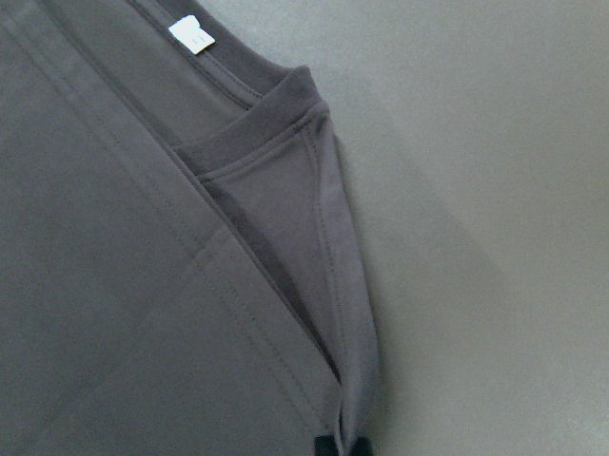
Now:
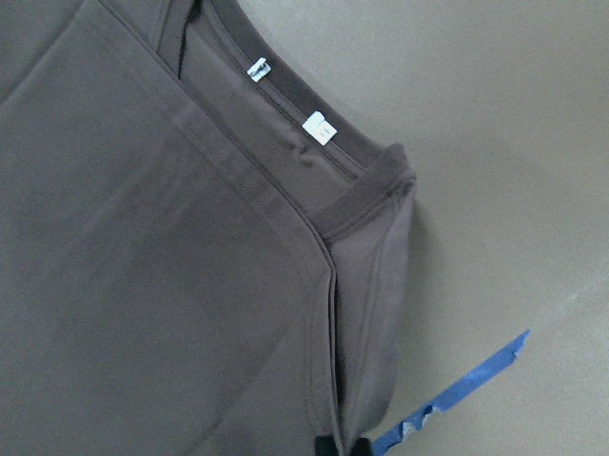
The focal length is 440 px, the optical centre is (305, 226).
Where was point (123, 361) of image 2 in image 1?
out of view
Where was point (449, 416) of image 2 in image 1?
out of view
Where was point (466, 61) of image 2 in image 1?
[500, 129]
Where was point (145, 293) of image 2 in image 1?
out of view
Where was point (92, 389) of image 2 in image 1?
out of view
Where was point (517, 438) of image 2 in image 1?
out of view
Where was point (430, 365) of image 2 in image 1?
out of view
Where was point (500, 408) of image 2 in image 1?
out of view
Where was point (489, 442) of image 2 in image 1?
out of view
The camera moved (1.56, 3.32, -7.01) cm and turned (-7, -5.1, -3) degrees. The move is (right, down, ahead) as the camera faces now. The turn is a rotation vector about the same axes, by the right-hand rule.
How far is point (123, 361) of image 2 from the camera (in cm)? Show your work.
Match in image 1: out of view, so can't triangulate
Depth ≈ 29.6 cm
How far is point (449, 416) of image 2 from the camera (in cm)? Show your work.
Match in image 1: out of view, so can't triangulate
Depth ≈ 26.0 cm
